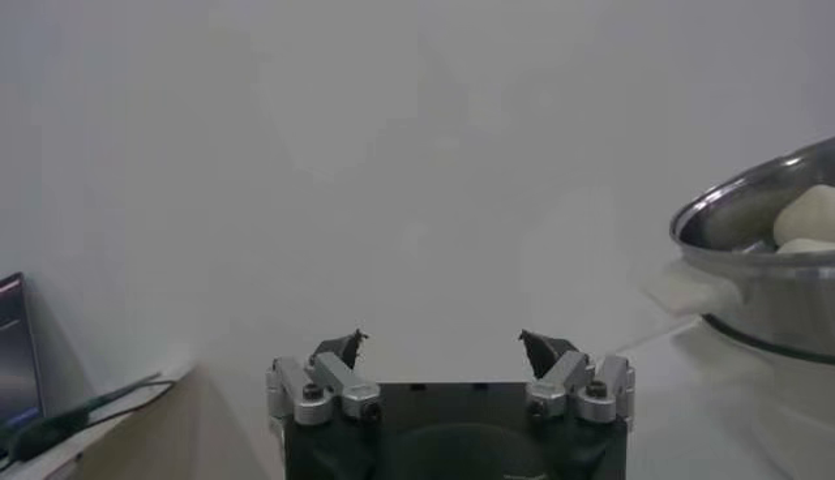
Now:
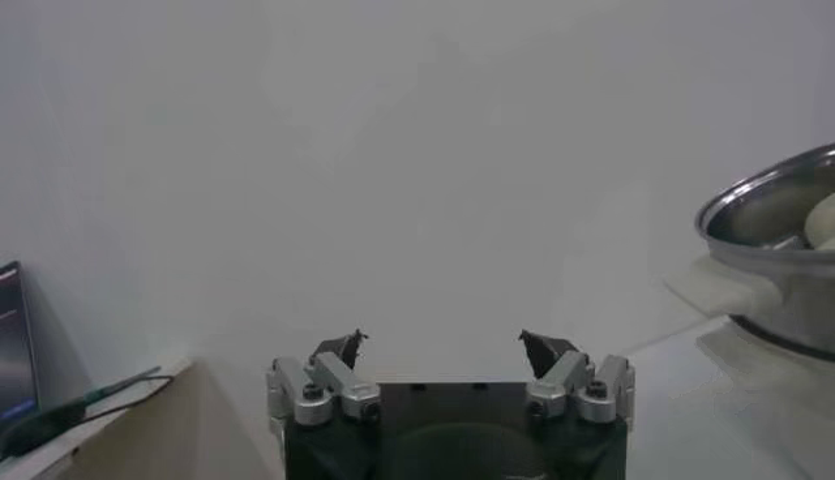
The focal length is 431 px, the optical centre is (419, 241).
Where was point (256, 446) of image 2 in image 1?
[255, 449]
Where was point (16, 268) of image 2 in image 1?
[19, 278]
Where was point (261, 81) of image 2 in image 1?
[257, 95]
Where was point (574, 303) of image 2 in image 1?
[562, 305]
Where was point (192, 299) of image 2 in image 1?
[192, 306]
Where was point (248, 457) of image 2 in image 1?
[248, 459]
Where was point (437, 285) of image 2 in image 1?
[430, 289]
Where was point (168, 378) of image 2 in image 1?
[170, 384]
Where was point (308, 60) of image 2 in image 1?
[302, 74]
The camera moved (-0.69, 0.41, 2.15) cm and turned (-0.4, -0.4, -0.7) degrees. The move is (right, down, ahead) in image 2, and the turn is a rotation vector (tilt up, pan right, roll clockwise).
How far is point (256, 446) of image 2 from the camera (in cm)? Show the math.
Match in image 1: (255, 449)
Lens distortion: small
With the camera's turn undone = (255, 449) rotated by (0.4, 0.4, 0.7) degrees = (256, 443)
Shift in y = 443 − 446 = -3 px, too small to triangulate
Depth by eye ≈ 70.8 cm
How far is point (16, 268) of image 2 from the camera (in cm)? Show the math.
Match in image 1: (19, 278)
Lens distortion: small
With the camera's turn undone = (19, 278) rotated by (0.4, 0.4, 0.7) degrees = (24, 270)
Shift in x = 24 − 16 = 8 px, too small to triangulate
Depth by eye ≈ 67.7 cm
